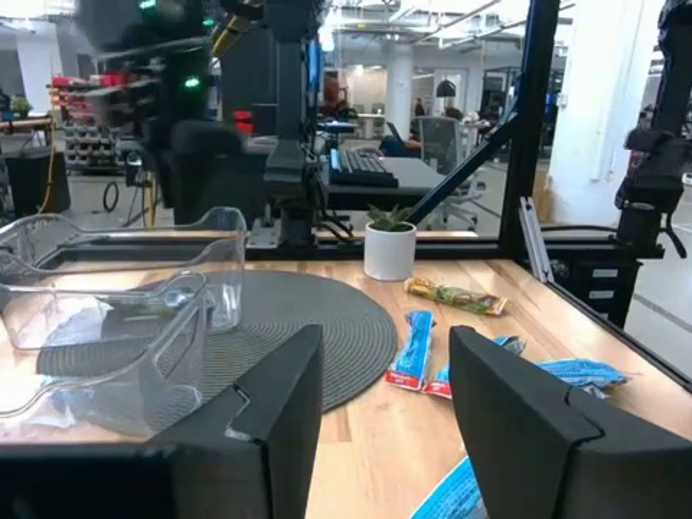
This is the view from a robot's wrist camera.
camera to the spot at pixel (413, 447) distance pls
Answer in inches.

11.6

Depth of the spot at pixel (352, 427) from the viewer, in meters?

0.310

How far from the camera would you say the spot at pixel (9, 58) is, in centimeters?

350.8

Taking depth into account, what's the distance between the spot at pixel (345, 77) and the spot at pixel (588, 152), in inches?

78.0

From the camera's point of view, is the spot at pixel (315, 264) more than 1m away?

Nope.

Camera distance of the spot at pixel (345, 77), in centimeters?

390.3

